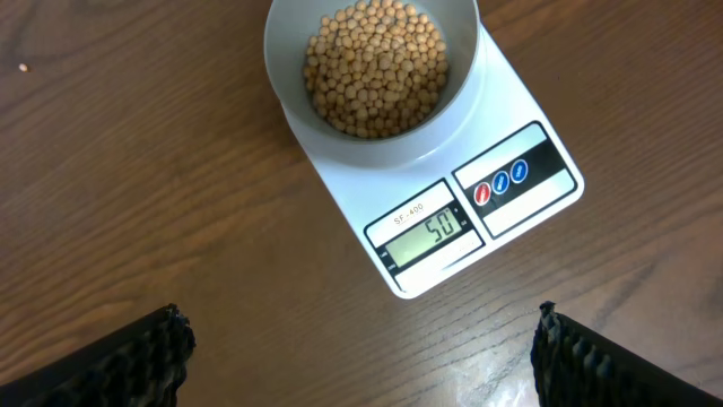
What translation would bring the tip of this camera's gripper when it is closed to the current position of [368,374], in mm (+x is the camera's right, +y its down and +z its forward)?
(5, 95, 181)

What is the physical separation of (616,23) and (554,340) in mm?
272

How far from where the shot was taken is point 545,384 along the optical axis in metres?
0.094

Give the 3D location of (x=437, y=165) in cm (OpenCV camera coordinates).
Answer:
(5.1, -2.6, 25.3)

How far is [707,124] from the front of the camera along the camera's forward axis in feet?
0.818

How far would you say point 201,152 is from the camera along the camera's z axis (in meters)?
0.302

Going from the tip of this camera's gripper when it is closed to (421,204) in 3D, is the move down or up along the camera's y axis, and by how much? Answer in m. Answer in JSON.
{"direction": "up", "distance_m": 0.034}

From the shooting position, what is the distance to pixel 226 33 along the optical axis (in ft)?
0.993

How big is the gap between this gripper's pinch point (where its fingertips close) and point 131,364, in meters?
0.051

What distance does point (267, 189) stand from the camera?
29.3 centimetres

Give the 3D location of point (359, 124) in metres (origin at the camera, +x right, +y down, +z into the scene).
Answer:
(-0.003, -0.050, 0.232)

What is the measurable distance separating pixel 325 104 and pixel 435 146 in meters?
0.076

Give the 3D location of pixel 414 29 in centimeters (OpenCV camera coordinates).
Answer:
(3.2, -11.2, 23.6)

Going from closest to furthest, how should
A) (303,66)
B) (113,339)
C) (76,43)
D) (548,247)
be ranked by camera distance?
(113,339)
(303,66)
(548,247)
(76,43)

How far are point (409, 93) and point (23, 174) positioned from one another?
1.151 feet

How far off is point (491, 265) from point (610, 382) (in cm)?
20.2

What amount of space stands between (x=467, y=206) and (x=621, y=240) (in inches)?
4.41

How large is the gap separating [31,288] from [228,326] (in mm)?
189

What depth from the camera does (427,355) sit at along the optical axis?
10.67 inches

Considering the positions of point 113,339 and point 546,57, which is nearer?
point 113,339

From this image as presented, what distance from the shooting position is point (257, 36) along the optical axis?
0.299 m

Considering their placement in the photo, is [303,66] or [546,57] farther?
[546,57]

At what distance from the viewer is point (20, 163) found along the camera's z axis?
0.327m

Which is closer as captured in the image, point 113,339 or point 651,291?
point 113,339

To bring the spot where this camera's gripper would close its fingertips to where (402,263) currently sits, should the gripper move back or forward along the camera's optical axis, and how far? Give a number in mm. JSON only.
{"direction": "forward", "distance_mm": 164}

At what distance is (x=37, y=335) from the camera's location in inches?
12.54

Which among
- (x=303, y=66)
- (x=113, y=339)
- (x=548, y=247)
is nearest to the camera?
(x=113, y=339)
